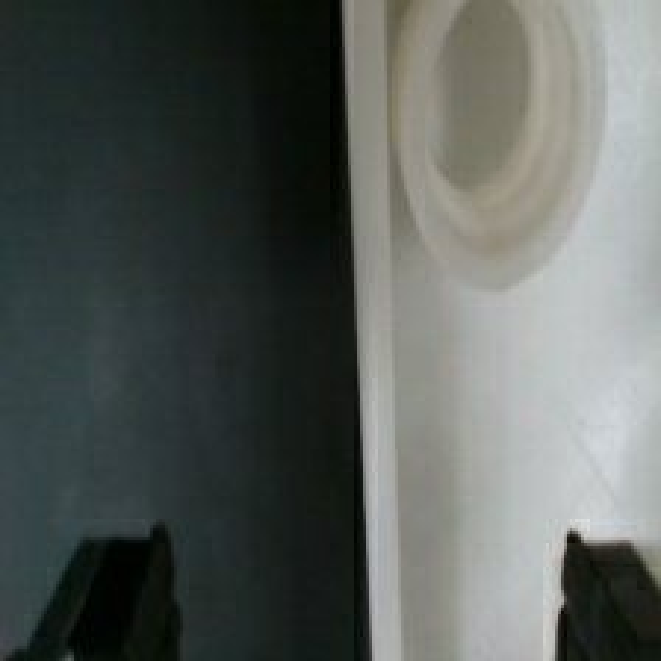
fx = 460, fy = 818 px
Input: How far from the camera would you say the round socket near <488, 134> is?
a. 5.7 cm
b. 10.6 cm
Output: b
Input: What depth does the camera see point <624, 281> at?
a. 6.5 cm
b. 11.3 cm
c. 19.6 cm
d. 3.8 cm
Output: b
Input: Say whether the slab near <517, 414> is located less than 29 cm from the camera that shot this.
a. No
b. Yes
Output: b
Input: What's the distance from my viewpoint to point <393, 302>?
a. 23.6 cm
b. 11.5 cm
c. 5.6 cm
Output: b
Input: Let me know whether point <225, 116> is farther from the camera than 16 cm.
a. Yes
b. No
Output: b
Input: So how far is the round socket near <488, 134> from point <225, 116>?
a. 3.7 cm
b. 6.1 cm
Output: b
